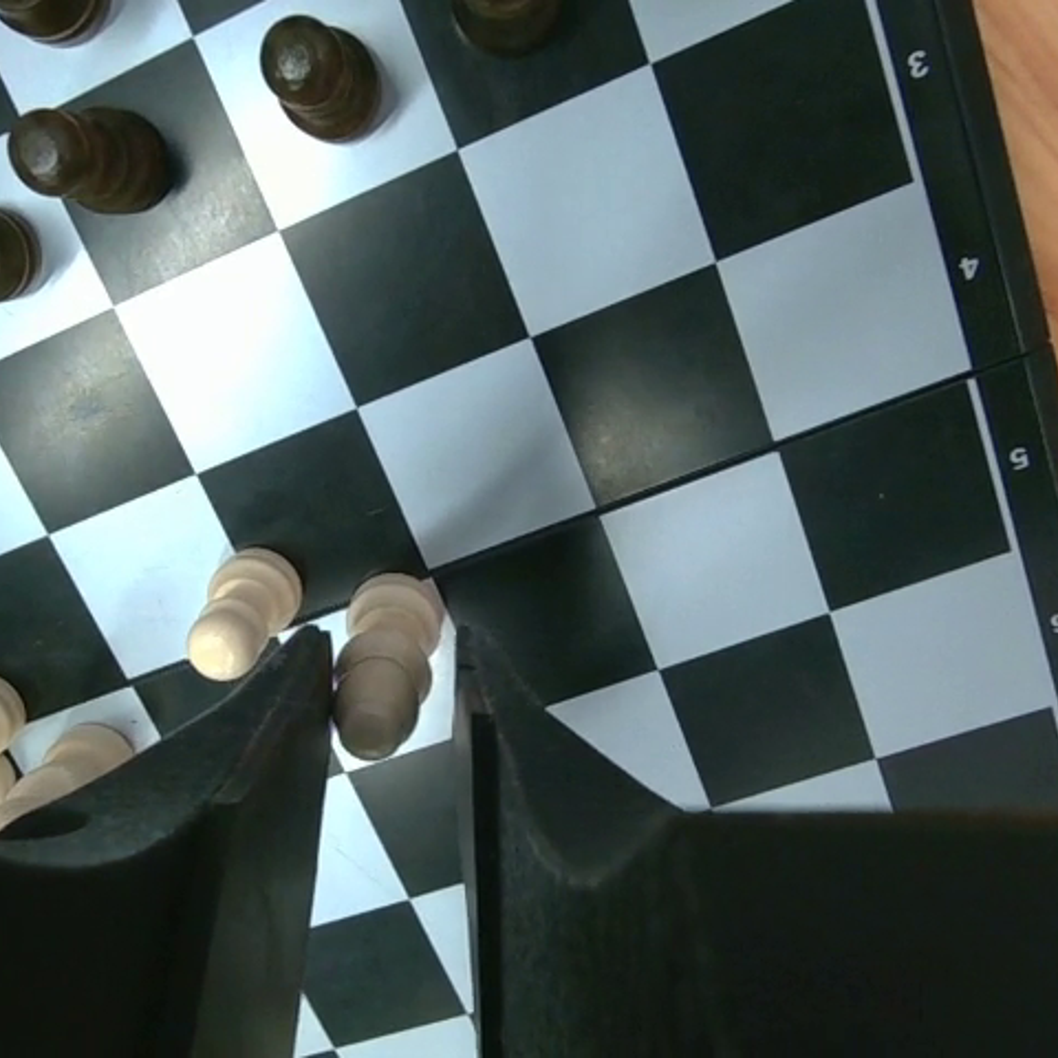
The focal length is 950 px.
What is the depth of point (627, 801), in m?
0.080
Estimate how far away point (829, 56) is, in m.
0.140
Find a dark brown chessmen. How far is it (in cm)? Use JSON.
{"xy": [84, 155], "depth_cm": 13.0}
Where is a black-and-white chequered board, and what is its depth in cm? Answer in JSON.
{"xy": [585, 351], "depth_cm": 15.6}
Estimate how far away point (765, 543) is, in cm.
16.4
